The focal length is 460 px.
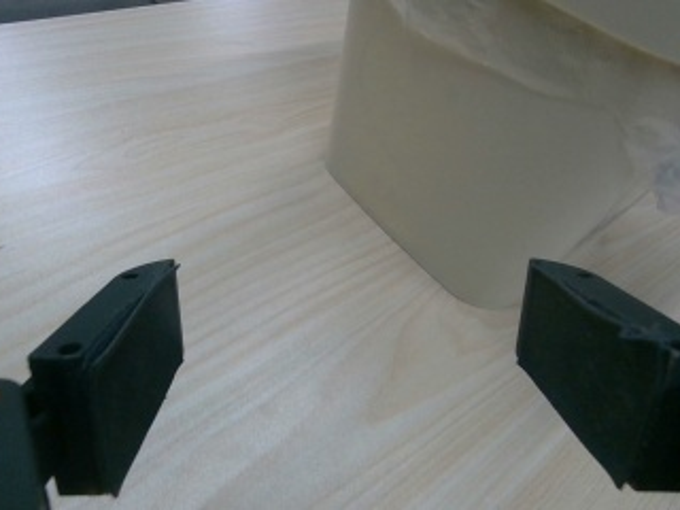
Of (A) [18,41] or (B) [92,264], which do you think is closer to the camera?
(B) [92,264]

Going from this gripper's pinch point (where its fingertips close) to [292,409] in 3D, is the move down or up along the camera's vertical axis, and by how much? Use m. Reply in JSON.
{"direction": "down", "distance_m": 0.053}

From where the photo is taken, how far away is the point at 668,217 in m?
0.315

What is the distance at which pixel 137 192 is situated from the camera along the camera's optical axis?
0.771 feet

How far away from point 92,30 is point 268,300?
0.262m

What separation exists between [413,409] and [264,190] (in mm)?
138

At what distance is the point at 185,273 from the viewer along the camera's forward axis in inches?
8.29

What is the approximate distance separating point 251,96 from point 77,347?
0.274 meters

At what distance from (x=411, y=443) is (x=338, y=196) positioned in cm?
13.7

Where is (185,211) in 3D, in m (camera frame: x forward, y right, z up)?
(0.234, -0.080, 0.022)

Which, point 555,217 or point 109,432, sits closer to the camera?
point 109,432

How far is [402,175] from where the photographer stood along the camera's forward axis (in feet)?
0.729

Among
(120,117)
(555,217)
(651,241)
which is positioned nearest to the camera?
(555,217)

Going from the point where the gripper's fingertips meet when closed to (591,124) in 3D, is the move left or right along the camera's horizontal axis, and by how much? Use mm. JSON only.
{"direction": "right", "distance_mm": 75}

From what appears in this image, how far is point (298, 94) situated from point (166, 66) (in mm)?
93

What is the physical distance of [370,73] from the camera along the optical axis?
20.9 centimetres

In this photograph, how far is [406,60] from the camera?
0.618ft

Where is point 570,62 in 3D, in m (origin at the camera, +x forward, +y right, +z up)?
(0.141, 0.069, 0.057)

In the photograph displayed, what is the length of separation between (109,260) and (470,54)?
17.3 cm

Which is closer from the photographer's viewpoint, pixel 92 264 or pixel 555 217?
pixel 555 217

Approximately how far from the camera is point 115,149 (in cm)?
25.1

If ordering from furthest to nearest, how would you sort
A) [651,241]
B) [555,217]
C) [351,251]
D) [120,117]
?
[651,241] → [120,117] → [351,251] → [555,217]

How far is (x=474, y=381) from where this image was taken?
206mm

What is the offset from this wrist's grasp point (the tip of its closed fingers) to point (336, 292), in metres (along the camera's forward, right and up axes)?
(0.107, -0.006, -0.010)

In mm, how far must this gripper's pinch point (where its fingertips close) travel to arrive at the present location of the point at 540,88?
94

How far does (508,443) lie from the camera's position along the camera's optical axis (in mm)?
192

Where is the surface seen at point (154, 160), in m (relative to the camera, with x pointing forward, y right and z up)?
(0.252, -0.104, 0.053)
